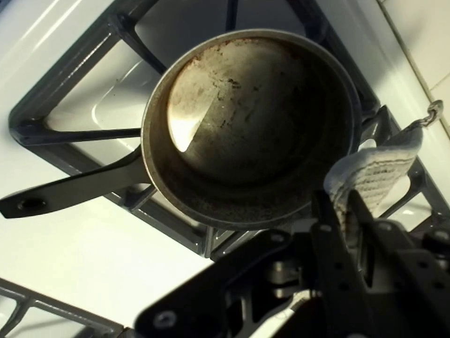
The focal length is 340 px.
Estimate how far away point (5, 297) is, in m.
0.373
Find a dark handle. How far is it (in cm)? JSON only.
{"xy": [54, 196], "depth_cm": 24.3}
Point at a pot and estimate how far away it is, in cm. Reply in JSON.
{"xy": [251, 120], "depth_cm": 30.2}
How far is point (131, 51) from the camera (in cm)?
29.2
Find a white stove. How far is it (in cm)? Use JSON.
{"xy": [83, 252], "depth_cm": 36.6}
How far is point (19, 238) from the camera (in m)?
0.338
